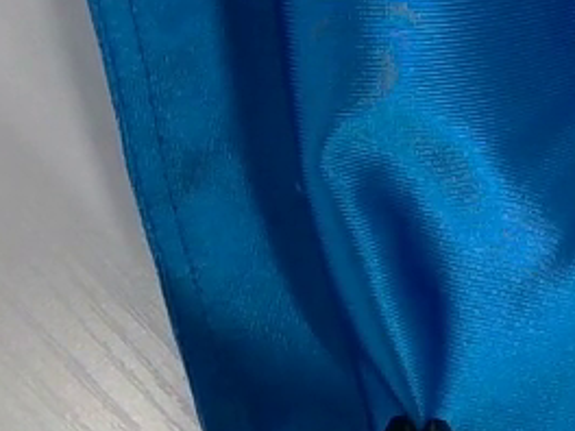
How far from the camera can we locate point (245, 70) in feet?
0.47

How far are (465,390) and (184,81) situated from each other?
7.0cm

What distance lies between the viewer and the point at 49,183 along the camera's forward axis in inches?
5.79

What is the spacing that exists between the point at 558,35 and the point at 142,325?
0.09 metres

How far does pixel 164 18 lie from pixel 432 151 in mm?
46

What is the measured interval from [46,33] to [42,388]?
59 mm

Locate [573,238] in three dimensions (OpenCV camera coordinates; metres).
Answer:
(0.050, 0.004, 0.145)

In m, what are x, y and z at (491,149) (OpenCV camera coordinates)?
(0.034, -0.011, 0.143)

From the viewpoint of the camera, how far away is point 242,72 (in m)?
0.14

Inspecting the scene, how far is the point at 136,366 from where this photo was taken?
15.4cm

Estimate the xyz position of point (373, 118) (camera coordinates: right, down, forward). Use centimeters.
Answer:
(1.4, -1.5, 14.0)

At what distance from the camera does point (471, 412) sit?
15.0 cm

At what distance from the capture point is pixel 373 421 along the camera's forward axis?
15.2cm

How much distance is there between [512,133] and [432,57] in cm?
1.9

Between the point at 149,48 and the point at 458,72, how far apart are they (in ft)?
0.16

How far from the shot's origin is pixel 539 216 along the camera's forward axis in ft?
0.47

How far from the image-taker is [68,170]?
0.15 metres

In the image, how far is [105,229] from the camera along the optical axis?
149 mm
